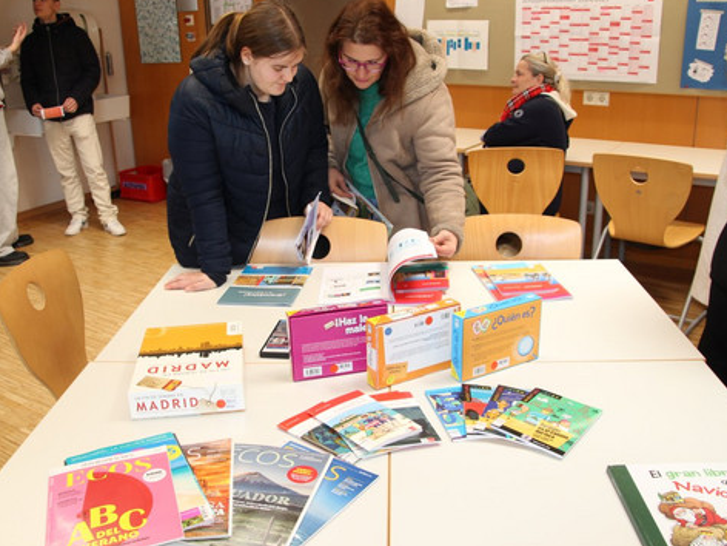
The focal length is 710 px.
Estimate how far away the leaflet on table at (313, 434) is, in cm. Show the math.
Edges: (288, 418), (360, 459)
Real span ≈ 14.8 cm
Apparent span = √((360 − 288)² + (459 − 418)²) = 83 px
Depth = focal length × real span ÷ apparent span = 710 × 14.8 ÷ 83 = 126.6 cm
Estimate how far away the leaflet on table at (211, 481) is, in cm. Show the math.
Edges: (207, 441), (210, 539)
Real span ≈ 16.0 cm
Apparent span = √((210 − 207)² + (539 − 441)²) = 98 px
Depth = focal length × real span ÷ apparent span = 710 × 16.0 ÷ 98 = 115.9 cm
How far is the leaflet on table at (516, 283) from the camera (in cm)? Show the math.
Edges: (473, 267), (571, 296)
Real span ≈ 27.3 cm
Apparent span = √((571 − 473)² + (296 − 267)²) = 102 px
Depth = focal length × real span ÷ apparent span = 710 × 27.3 ÷ 102 = 190.0 cm
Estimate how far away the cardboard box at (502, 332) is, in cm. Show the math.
Edges: (451, 337), (540, 337)
Real span ≈ 18.1 cm
Apparent span = 540 − 451 = 89 px
Depth = focal length × real span ÷ apparent span = 710 × 18.1 ÷ 89 = 144.4 cm
